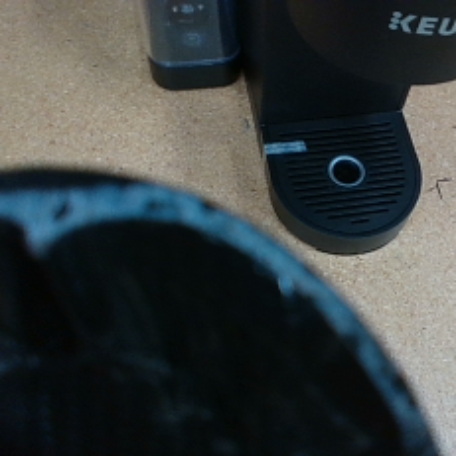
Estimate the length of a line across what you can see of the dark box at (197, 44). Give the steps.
True size ≈ 7.2 cm
Endpoints: (149, 44), (239, 44)
Size in pixels = 239 - 149 = 90 px
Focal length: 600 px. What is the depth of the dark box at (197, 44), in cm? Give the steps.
Depth = focal length * true size / size in pixels = 600 * 7.2 / 90 = 48.0 cm
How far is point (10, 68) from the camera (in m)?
0.52
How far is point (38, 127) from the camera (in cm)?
49.2
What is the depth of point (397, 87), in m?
0.47
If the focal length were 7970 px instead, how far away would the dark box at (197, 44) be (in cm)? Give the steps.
Depth = focal length * true size / size in pixels = 7970 * 7.2 / 90 = 637.6 cm
